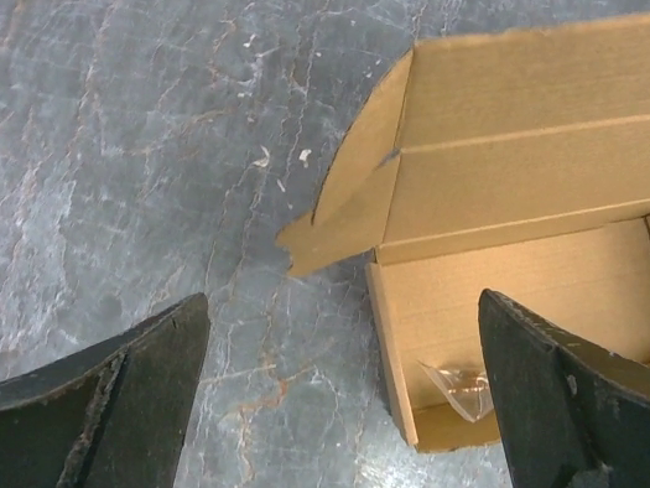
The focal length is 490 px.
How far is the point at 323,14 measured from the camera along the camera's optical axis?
297mm

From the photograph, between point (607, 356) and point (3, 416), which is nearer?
point (3, 416)

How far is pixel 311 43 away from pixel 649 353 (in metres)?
0.282

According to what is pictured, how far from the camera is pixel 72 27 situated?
0.284 metres

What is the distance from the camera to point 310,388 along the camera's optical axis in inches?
10.87

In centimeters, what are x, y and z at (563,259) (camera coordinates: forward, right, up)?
(29.1, 14.7, -1.0)

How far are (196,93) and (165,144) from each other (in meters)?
0.035

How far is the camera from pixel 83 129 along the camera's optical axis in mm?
279

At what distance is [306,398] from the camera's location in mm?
275

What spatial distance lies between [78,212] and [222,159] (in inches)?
3.31

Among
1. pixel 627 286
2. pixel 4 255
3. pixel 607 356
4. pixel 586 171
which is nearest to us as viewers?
pixel 607 356

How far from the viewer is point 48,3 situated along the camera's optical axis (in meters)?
0.284

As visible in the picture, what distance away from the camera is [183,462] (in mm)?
267

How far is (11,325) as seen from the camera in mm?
267

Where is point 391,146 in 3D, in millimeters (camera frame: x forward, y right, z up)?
(137, 19, 28)

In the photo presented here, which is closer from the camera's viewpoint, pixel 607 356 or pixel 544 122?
pixel 607 356

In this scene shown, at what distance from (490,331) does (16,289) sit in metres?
0.252

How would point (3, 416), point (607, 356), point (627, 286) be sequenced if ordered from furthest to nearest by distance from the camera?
1. point (627, 286)
2. point (607, 356)
3. point (3, 416)

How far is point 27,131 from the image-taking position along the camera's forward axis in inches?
10.88

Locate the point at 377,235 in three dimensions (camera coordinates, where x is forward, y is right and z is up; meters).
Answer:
(0.207, 0.022, 0.003)

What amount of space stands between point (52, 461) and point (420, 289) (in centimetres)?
22.9

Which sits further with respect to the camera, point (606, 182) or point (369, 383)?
point (369, 383)

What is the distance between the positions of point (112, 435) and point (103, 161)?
222 mm
